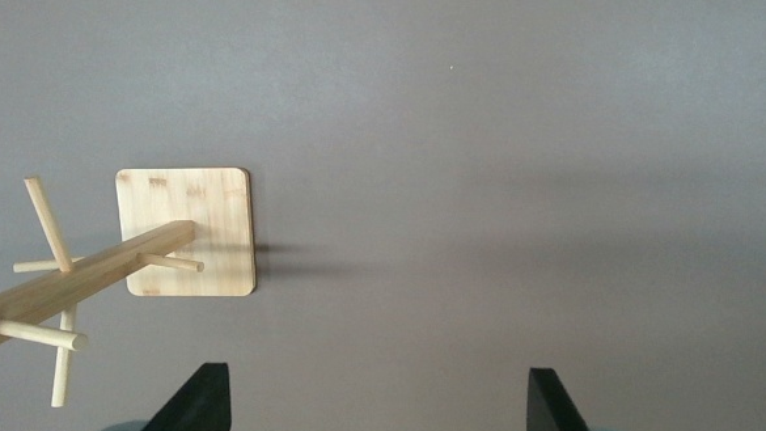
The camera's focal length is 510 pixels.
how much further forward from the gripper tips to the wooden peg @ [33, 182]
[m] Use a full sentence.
The approach-axis offset between the TCP and the wooden peg @ [33, 182] is 0.211 meters.
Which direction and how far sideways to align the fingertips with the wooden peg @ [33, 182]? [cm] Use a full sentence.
Lining my fingers up with the wooden peg @ [33, 182] takes a sideways move of 26.8 centimeters to the left.
